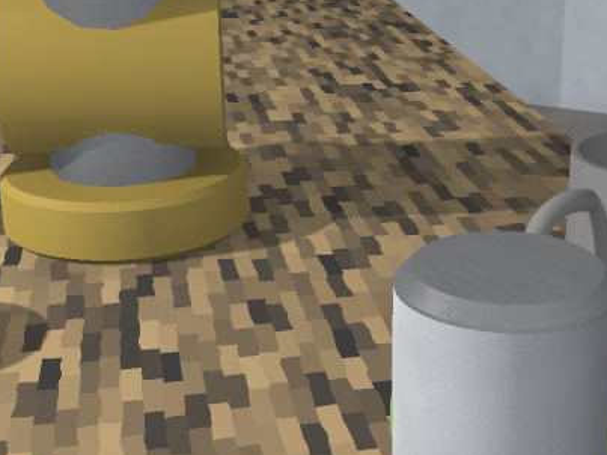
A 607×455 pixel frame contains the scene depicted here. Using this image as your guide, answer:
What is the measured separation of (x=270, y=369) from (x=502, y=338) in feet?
0.894

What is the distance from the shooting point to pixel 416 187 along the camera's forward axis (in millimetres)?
747

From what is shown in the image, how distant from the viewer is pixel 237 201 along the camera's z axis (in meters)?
0.671

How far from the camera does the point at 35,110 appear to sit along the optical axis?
625 mm

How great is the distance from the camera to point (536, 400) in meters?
0.265

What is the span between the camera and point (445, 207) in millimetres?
713

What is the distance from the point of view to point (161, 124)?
637 mm

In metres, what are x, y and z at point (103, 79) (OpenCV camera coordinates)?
(-0.103, -0.076, 0.618)

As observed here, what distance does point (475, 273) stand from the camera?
0.278 meters

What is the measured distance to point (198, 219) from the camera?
0.645 meters

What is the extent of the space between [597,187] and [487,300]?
271 millimetres

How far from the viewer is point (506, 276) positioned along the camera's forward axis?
0.905 ft

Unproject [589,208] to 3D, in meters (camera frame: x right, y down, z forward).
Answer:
(0.123, -0.008, 0.518)

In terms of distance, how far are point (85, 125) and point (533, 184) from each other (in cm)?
28.4

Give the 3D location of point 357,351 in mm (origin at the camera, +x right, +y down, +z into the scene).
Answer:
(24, 56, 538)
